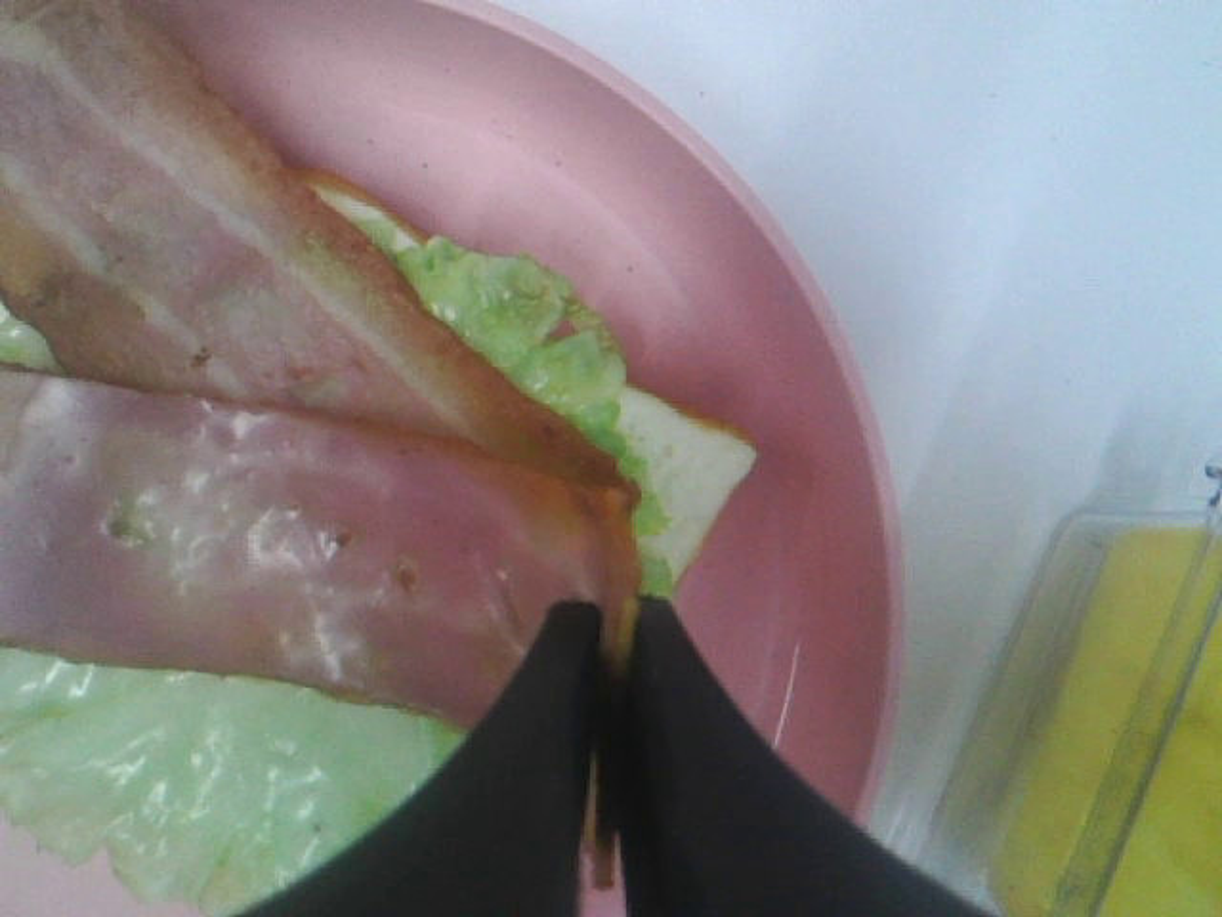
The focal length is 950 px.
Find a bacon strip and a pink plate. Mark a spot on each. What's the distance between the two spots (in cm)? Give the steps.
Bacon strip: at (188, 533), depth ≈ 13.8 cm
Pink plate: at (506, 142), depth ≈ 17.6 cm
Offset in the image plane ≈ 7.9 cm
Depth offset = 17.6 - 13.8 = 3.8 cm
Distance = √(offset in the image plane² + depth offset²) = √(7.9² + 3.8²) = 8.8 cm
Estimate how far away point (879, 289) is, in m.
0.203
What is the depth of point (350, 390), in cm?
15.0
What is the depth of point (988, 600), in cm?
20.9
